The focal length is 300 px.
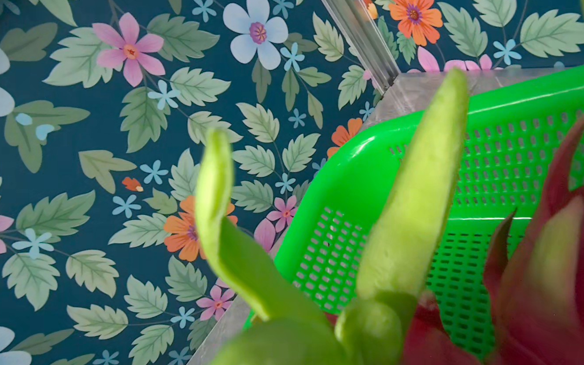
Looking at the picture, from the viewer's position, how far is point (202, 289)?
0.494 meters

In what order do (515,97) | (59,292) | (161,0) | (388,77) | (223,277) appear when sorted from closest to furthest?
(223,277) < (515,97) < (161,0) < (59,292) < (388,77)

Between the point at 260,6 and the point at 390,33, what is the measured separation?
19.0cm

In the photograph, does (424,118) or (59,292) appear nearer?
(424,118)

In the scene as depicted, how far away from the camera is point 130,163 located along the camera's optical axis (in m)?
0.422

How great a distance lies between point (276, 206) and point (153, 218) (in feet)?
0.570

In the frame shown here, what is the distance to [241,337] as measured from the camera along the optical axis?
0.223ft

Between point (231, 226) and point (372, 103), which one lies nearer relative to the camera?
point (231, 226)

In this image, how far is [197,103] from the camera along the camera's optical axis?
434 millimetres

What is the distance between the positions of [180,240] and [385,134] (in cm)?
34.6

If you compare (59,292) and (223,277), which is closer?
(223,277)

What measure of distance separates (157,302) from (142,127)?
23.6cm

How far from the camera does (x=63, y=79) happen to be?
38.0cm

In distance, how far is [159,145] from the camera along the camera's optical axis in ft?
1.409

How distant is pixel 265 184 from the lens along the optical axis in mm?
497

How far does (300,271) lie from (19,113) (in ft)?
1.096

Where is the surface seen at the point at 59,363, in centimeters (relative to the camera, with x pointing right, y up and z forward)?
(-29.7, -22.5, 44.5)

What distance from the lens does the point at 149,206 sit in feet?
1.451

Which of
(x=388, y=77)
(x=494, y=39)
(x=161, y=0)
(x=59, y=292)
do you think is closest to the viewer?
(x=494, y=39)

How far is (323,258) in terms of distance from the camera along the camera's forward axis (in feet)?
0.844

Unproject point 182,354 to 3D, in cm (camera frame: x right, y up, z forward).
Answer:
(-16.9, -26.0, 50.2)

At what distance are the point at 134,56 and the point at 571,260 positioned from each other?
44.2 centimetres

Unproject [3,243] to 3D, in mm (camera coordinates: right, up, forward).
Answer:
(-309, -66, 396)
